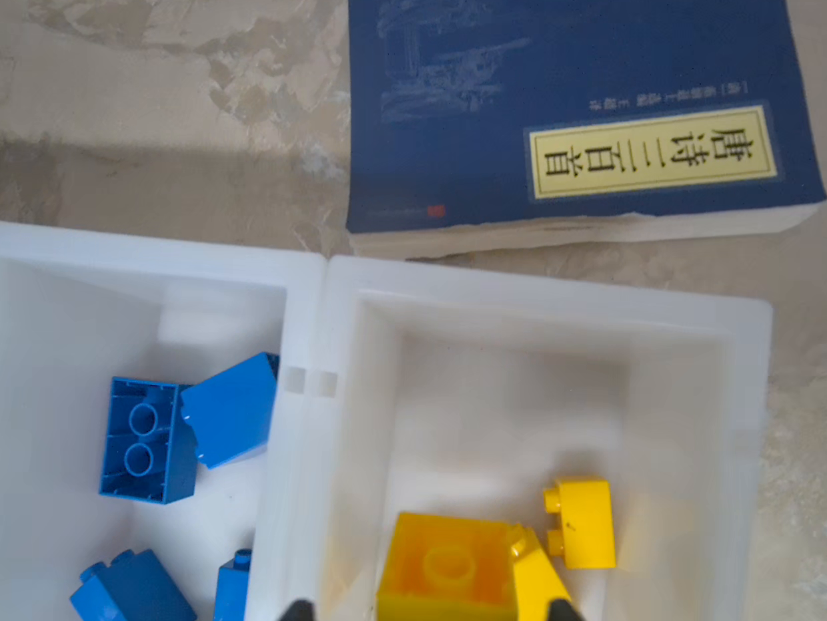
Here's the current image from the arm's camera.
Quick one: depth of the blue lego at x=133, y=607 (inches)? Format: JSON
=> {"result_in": 7.4}
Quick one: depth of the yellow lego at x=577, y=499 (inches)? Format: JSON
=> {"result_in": 7.0}
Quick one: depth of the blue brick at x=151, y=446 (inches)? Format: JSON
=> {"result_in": 7.7}
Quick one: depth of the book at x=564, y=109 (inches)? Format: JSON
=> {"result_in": 7.5}
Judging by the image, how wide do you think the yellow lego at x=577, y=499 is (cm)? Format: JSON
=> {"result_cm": 2.0}
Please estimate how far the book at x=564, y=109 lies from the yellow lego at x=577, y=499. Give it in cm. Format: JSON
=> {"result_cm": 15.2}
